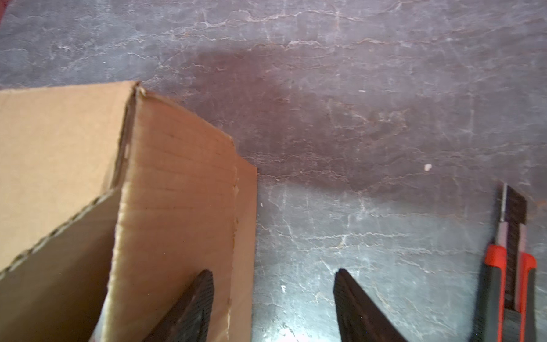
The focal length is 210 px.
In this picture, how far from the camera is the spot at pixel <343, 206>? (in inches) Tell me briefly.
Roughly 8.4 inches from the viewpoint.
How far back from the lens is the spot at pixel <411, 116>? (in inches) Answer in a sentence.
Its depth is about 8.5 inches.
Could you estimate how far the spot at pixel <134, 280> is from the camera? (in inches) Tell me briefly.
Roughly 2.6 inches from the viewpoint.
